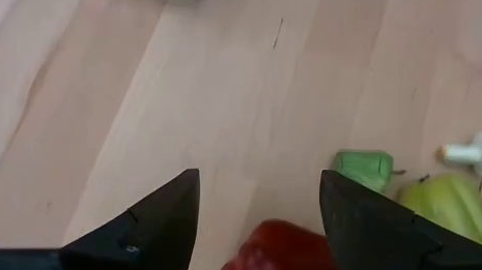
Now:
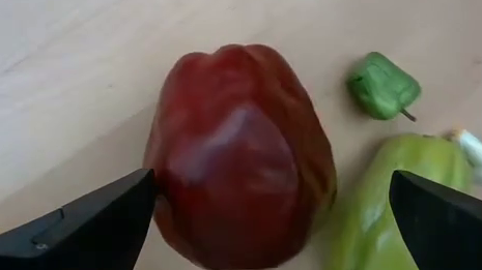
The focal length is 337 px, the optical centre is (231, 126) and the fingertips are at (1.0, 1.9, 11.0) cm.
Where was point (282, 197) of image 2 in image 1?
out of view
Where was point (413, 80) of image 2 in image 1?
[380, 152]
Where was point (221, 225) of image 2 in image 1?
out of view
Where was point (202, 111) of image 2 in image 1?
out of view
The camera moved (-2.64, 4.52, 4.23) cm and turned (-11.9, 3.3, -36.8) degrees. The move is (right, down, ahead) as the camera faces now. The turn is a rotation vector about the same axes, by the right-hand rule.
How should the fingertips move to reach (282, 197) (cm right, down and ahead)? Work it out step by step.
Match in image 1: out of view, so can't triangulate
Depth by eye ≈ 9.8 cm
Right of the camera = (x − centre x) × depth / focal length = (282 − 231) × 9.8 / 337 = 1.5 cm
Down from the camera = (y − centre y) × depth / focal length = (197 − 126) × 9.8 / 337 = 2.1 cm
Offset = (right, down, depth) − fingertips = (1.5, 2.1, 9.8) − (1.0, 1.9, 11.0) = (0.5, 0.2, -1.2) cm
Between the fingers? yes
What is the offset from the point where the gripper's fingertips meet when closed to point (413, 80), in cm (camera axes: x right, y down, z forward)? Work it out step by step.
Match in image 1: (380, 152)
Lens distortion: small
Without the rotation = (380, 152) rotated by (11.9, -3.3, 36.8) degrees = (334, 162)
Shift in y = 162 − 80 = 82 px
Pixels from centre = 162 − 126 = 36 px
Depth = (focal length × move down − pixels from centre × move ahead) / shift = (337 × 4.52 − 36 × 4.23) / 82 = (1523.24 − 152.28) / 82 = 1370.96 / 82 = 16.7 cm
Right of the camera = (x − centre x) × depth / focal length = (413 − 231) × 16.7 / 337 = 9.0 cm
Down from the camera = (y − centre y) × depth / focal length = (80 − 126) × 16.7 / 337 = -2.3 cm
Offset = (right, down, depth) − fingertips = (9.0, -2.3, 16.7) − (1.0, 1.9, 11.0) = (8.0, -4.2, 5.7) cm
Between the fingers? no
